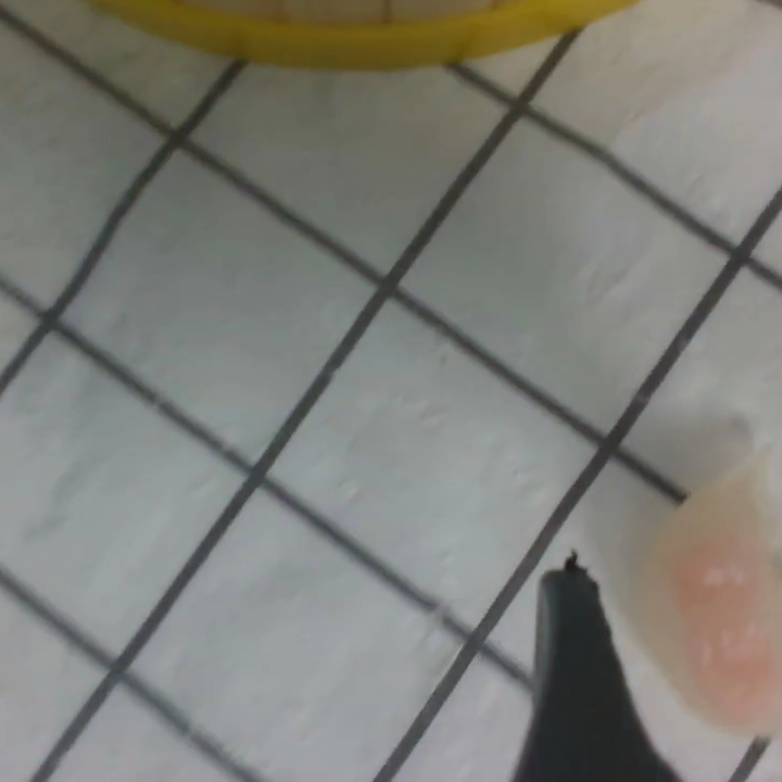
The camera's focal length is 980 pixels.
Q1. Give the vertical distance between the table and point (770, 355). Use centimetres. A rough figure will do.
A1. 0

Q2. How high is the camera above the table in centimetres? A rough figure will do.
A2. 17

